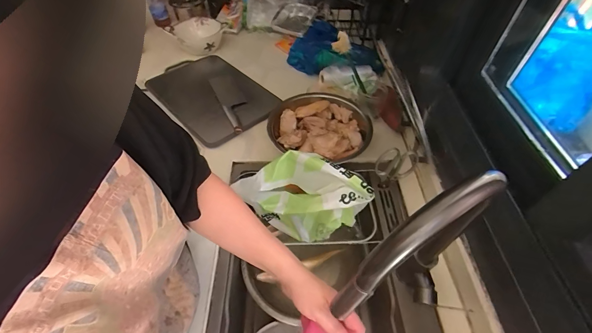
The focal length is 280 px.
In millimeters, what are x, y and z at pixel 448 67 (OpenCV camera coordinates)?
(556, -361, 1029)

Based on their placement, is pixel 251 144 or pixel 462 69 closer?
pixel 251 144

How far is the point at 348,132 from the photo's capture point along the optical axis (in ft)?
2.354

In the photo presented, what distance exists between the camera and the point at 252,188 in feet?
2.088

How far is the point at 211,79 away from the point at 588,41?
0.935 meters

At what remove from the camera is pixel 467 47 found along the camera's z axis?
36.56 inches

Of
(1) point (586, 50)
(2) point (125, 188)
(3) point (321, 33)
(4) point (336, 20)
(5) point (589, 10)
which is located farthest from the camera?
(4) point (336, 20)

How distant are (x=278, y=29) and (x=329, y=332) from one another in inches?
41.80

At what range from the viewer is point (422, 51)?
1.040m

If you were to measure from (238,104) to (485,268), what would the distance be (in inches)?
29.62

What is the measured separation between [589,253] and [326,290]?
0.334 m

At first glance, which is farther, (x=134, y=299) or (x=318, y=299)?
(x=318, y=299)

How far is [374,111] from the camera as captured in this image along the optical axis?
0.858 metres

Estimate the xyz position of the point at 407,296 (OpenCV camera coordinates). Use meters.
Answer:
(0.226, 0.265, 0.572)

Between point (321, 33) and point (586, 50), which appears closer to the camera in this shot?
point (586, 50)

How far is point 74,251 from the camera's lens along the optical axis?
0.228m

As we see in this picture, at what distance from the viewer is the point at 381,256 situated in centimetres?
28.7

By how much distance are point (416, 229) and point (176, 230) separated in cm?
27.5

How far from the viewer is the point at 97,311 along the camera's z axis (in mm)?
254

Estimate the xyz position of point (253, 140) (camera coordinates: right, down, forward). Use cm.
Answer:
(-12.4, -7.6, 81.5)

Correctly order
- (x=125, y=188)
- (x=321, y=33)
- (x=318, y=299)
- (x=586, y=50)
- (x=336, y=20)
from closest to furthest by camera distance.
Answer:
1. (x=125, y=188)
2. (x=318, y=299)
3. (x=586, y=50)
4. (x=321, y=33)
5. (x=336, y=20)

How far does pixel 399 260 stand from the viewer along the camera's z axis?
0.278m

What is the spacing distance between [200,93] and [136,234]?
0.771 meters
